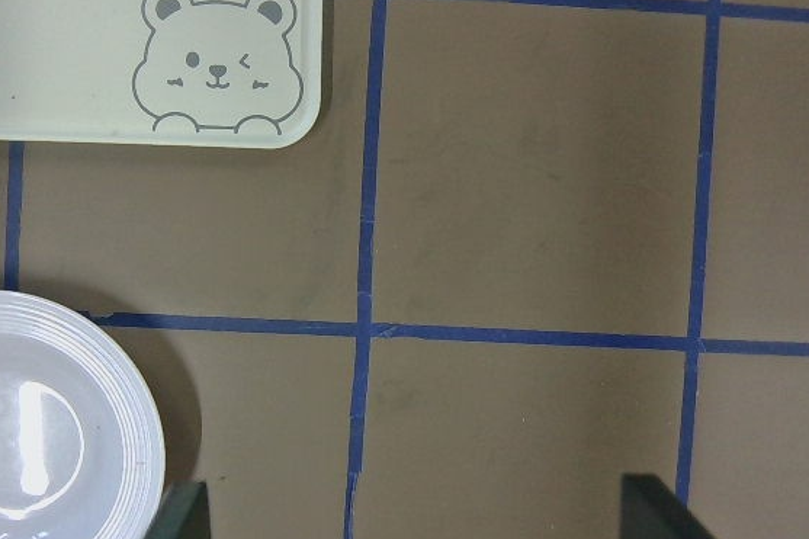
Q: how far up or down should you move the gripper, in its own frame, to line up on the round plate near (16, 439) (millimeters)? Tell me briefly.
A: Move the gripper 108 mm down.
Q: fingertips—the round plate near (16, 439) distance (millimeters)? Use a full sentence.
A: The Euclidean distance from the gripper fingertips to the round plate near (16, 439) is 404 mm.
